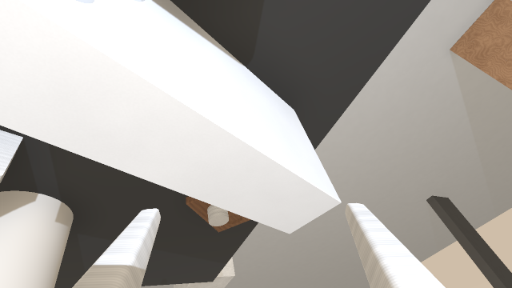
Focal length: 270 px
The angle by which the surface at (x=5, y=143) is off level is 90°.
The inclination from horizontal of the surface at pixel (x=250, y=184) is 0°.
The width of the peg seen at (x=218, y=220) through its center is 24 mm.
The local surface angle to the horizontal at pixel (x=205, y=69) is 90°.
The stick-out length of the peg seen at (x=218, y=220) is 17 mm.
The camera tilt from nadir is 46°.
